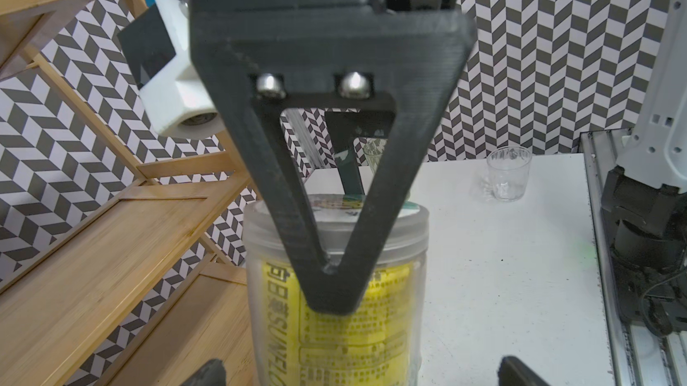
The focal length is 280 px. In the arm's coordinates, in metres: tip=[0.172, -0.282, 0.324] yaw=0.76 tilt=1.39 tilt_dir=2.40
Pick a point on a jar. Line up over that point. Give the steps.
Jar: at (355, 340)
Spot straight below the gripper: (346, 362)
Gap right in the image ~ 0.005 m
Gap up in the image ~ 0.004 m
Image right, in the arm's axes = (cos(yaw), sin(yaw)) = (cos(0.76), sin(0.76)) = (0.725, 0.689)
Image up, in the arm's axes = (-sin(yaw), cos(yaw)) = (-0.689, 0.725)
Move = gap right * image right + gap up * image up = 0.005 * (0.725, 0.689) + 0.004 * (-0.689, 0.725) = (0.001, 0.006) m
New position = tip + move = (0.172, -0.282) + (0.001, 0.006) = (0.173, -0.276) m
Length of the move = sqrt(0.001**2 + 0.006**2) = 0.006 m
Lined up already (within 0.02 m)? 0.006 < 0.02, so yes
